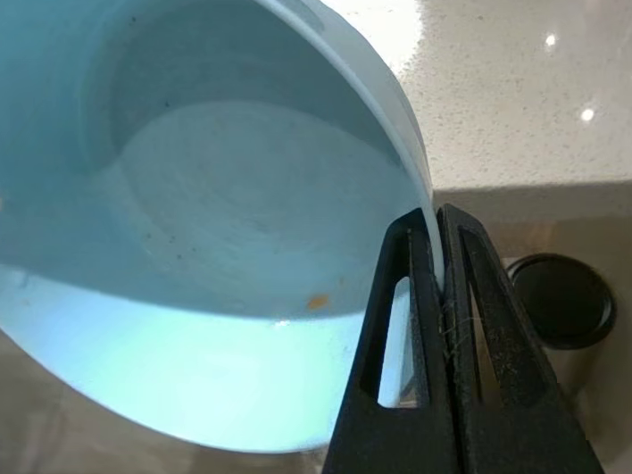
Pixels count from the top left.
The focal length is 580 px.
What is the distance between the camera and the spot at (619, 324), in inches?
37.1
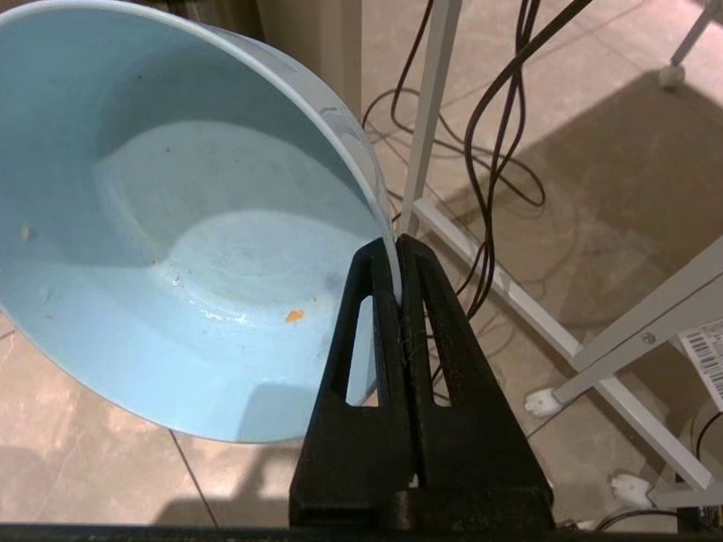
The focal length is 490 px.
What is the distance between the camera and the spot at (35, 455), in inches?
27.6
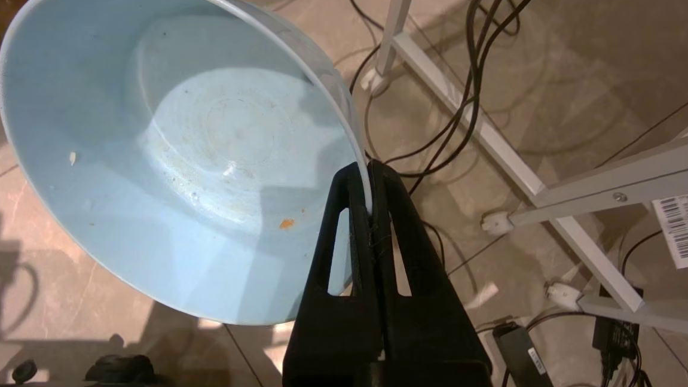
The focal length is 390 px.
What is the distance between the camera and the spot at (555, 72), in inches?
29.1
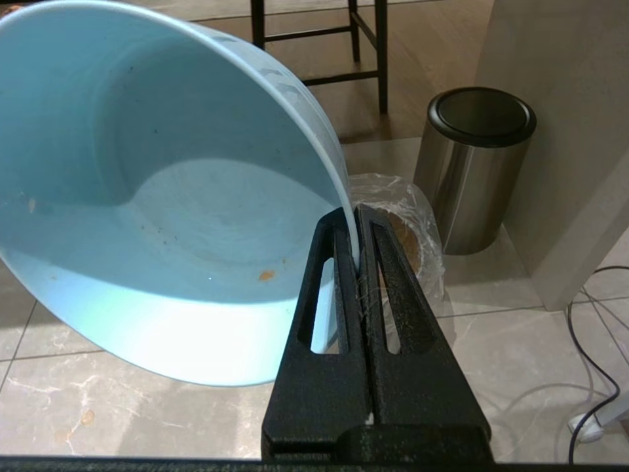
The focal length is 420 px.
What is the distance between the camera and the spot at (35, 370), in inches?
33.0
